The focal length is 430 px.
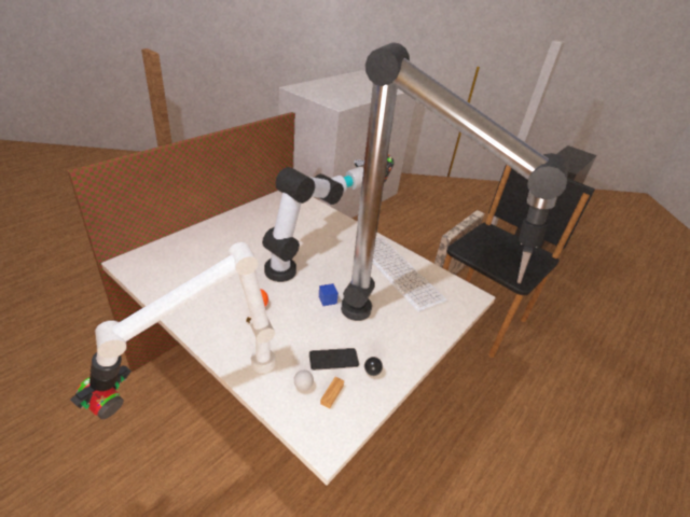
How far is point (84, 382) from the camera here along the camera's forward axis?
103.3 centimetres

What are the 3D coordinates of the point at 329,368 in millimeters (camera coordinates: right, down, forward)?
(-47, 329, 1287)

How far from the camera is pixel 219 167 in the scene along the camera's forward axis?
5.781 ft

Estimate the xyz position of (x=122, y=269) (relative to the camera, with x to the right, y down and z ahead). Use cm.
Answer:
(-79.4, 4.0, 154.1)

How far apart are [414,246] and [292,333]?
1.706 meters

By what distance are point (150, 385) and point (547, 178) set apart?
5.748 ft

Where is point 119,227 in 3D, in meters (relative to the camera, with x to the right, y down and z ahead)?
(-0.808, -0.110, 1.546)

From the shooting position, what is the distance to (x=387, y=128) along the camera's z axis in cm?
108.5

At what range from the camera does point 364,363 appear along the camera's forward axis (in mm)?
1273

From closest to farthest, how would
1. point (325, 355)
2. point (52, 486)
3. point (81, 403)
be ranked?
point (81, 403), point (325, 355), point (52, 486)

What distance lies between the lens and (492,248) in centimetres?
218.0

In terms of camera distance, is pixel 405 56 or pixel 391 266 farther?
pixel 391 266

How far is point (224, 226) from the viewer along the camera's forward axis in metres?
1.816

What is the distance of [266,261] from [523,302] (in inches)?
66.67

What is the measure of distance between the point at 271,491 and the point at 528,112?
223.2 cm

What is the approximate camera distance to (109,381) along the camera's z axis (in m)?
0.985

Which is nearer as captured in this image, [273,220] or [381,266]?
[381,266]

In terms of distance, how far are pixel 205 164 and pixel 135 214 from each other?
1.076 ft

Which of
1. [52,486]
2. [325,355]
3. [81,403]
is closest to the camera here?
[81,403]

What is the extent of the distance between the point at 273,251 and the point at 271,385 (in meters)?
0.479

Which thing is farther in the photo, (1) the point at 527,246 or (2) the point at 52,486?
(2) the point at 52,486

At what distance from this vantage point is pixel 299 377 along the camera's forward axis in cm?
119.4

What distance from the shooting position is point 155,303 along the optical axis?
3.098 ft
